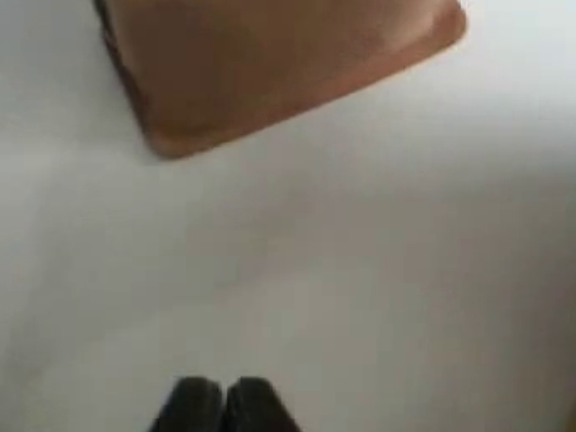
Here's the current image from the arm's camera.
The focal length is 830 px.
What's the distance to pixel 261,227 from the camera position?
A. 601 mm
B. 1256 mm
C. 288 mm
C
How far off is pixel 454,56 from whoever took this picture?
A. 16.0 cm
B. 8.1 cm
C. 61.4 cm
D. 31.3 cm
D
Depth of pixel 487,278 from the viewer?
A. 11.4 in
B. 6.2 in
A
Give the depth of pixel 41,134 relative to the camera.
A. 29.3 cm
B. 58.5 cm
A
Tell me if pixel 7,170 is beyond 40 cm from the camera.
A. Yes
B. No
B
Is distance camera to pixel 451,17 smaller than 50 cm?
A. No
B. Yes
B
